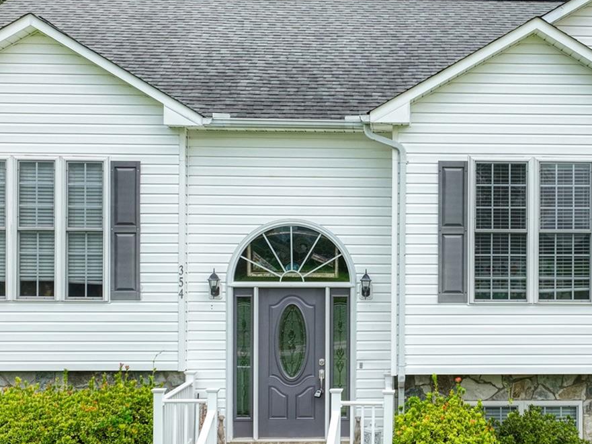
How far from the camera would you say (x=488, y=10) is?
40.4ft

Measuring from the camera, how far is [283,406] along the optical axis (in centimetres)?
952

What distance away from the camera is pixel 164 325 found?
9.57 meters

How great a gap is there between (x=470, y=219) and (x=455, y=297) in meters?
0.98

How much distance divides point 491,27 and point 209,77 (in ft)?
15.2

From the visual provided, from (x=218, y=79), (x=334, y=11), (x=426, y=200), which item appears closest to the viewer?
(x=426, y=200)

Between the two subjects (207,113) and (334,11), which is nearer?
(207,113)

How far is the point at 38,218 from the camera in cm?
984

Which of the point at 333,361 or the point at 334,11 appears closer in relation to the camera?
the point at 333,361

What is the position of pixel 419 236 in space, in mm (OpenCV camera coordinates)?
(1527, 173, 8609)

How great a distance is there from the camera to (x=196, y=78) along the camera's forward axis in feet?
35.5

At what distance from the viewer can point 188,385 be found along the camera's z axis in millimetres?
8809

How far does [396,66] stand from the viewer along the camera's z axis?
10882 millimetres

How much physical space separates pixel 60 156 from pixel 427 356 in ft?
17.2

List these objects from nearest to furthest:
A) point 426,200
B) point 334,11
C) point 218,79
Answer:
point 426,200, point 218,79, point 334,11

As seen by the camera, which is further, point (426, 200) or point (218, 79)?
point (218, 79)

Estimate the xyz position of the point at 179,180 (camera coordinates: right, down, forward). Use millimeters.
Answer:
(-1421, -513, 9710)

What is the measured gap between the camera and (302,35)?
39.4 ft

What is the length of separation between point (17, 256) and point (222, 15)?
17.7 feet

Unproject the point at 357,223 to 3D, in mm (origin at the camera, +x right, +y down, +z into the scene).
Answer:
(849, 23, 9509)

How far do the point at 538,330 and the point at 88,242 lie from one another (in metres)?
5.79

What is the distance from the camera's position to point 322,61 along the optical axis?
11180 mm

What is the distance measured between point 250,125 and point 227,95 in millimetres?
1034
